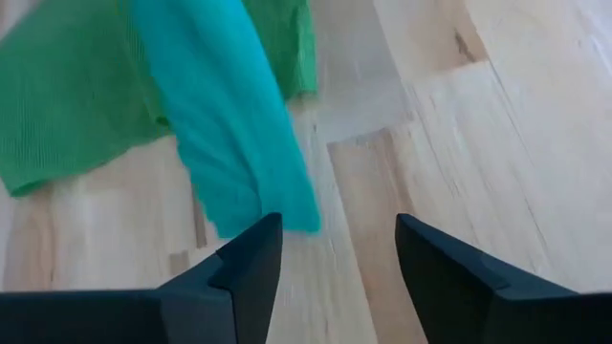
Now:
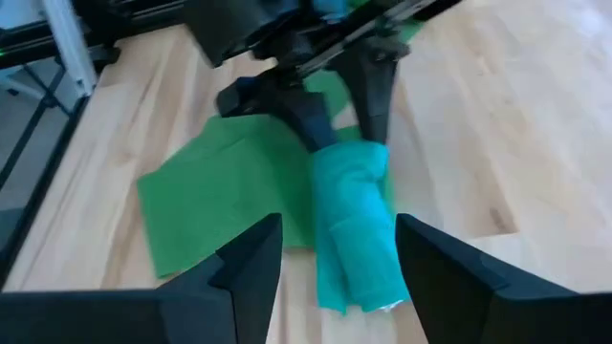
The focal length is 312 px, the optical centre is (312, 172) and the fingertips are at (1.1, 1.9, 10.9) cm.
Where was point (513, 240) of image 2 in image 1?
[482, 73]
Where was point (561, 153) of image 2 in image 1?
out of view
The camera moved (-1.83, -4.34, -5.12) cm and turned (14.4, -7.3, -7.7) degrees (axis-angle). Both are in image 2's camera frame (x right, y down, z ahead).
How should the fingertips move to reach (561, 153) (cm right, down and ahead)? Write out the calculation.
Same point in image 1: out of view, so can't triangulate
Depth ≈ 21.4 cm
Right of the camera ≈ 17.4 cm
Down from the camera ≈ -1.3 cm
Offset = (right, down, depth) - fingertips = (17.4, -1.3, 21.4) - (1.1, 1.9, 10.9) = (16.3, -3.2, 10.5) cm
Between the fingers? no
